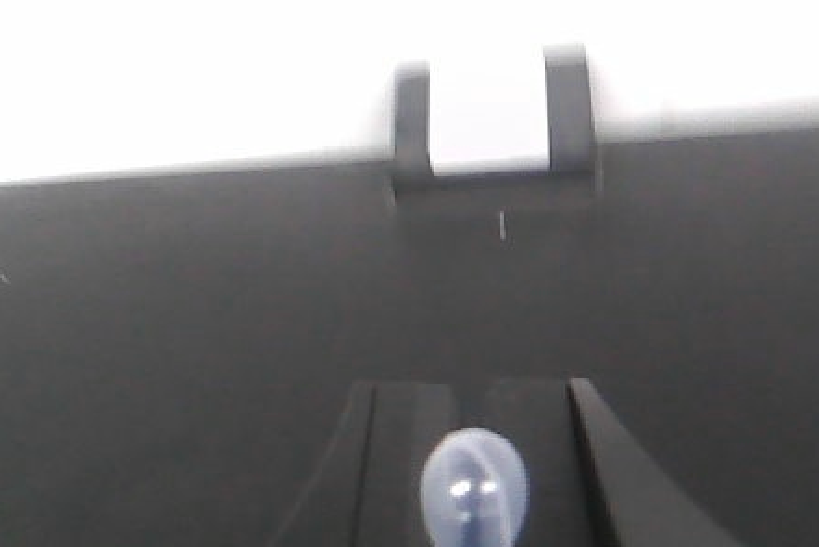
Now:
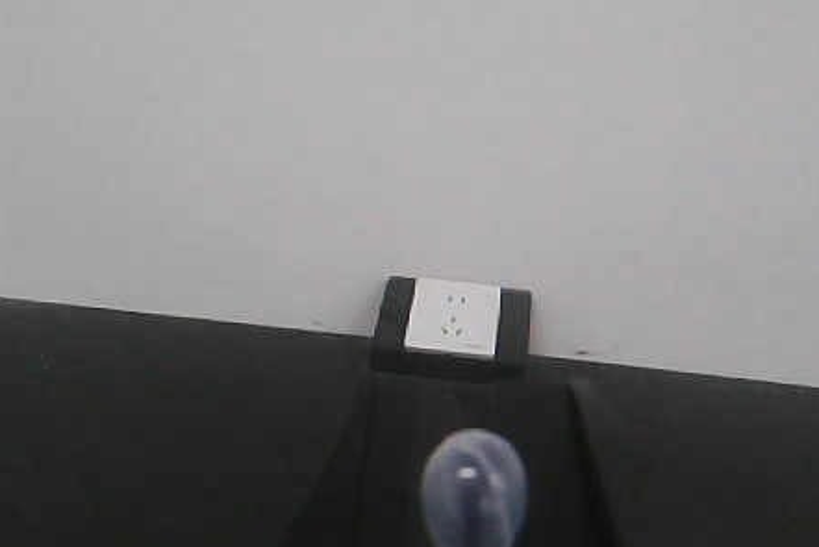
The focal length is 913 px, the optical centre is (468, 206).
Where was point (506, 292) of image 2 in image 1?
[553, 67]
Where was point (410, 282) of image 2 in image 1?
[423, 85]
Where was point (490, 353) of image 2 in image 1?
[543, 162]
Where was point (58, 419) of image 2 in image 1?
[10, 359]
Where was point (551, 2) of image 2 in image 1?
out of view
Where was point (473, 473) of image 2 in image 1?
moved
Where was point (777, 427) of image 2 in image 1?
out of view
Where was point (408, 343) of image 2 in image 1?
[436, 163]
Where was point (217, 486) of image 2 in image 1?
[199, 431]
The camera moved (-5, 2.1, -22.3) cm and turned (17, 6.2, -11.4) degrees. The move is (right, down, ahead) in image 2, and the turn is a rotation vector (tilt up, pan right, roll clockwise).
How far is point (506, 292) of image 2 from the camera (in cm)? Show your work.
In image 1: (553, 67)
Lens distortion: small
With the camera's turn undone = (553, 67) rotated by (-17, -6.2, 11.4) degrees = (453, 348)
Shift in y = 348 - 292 = 56 px
Pixels from centre = 348 - 206 = 142 px
Depth = (focal length × move down - pixels from centre × move ahead) / shift = (913 × 2.1 - 142 × (-22.3)) / 56 = (1917.3 - (-3166.6)) / 56 = 5083.9 / 56 = 90.8 cm
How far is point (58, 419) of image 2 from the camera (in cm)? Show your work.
In image 1: (10, 359)
Lens distortion: small
With the camera's turn undone = (10, 359) rotated by (-17, -6.2, 11.4) degrees = (-224, 556)
Shift in x = -224 - 58 = -282 px
Pixels from centre = -224 - 468 = -692 px
Depth = (focal length × move right - pixels from centre × move ahead) / shift = (913 × (-5) - (-692) × (-22.3)) / (-282) = (-4565 - 15431.6) / (-282) = -19996.6 / (-282) = 70.9 cm
